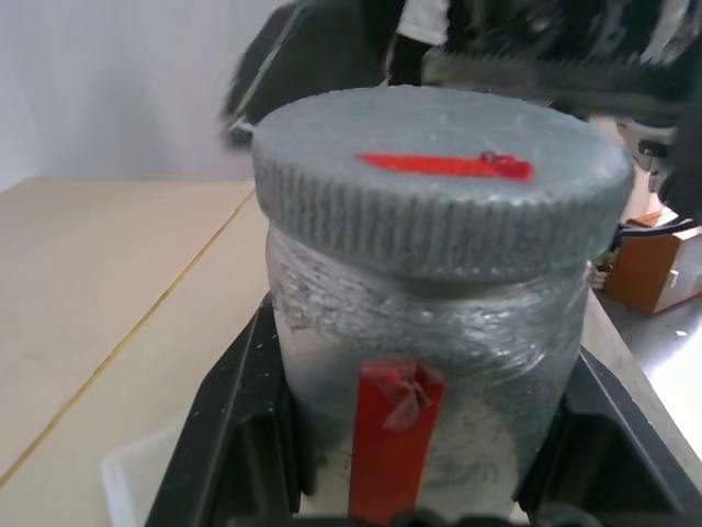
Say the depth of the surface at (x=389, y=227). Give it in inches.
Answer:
2.0 inches or so.
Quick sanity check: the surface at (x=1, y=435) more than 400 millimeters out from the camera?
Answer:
no
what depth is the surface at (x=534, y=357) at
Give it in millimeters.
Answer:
The surface at (x=534, y=357) sits about 55 millimeters away.
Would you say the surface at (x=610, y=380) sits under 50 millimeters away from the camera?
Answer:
no
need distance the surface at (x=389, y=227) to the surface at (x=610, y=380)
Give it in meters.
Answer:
Looks like 0.044 meters.
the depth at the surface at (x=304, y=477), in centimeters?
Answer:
Roughly 6.8 centimeters.
